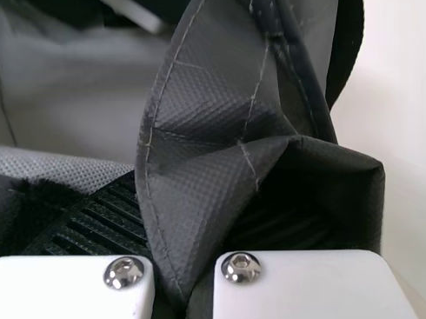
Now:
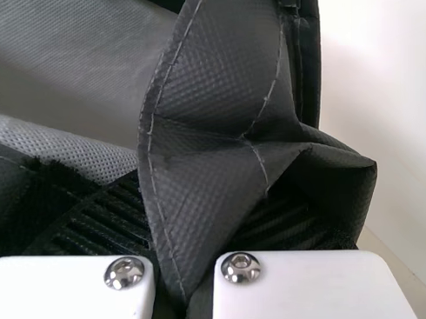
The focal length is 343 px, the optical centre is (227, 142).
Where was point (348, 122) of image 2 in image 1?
[397, 185]
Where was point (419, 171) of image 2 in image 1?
out of view
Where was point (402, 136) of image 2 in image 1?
out of view
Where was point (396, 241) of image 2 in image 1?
out of view
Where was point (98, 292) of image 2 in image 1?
on the gripper
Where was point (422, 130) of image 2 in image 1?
out of view
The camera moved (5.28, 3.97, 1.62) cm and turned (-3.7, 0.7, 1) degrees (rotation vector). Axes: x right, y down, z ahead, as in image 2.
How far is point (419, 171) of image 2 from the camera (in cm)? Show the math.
Match in image 1: out of view, so can't triangulate
Depth ≈ 29.0 cm
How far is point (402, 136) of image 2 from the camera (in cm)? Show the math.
Match in image 1: out of view, so can't triangulate
Depth ≈ 29.2 cm
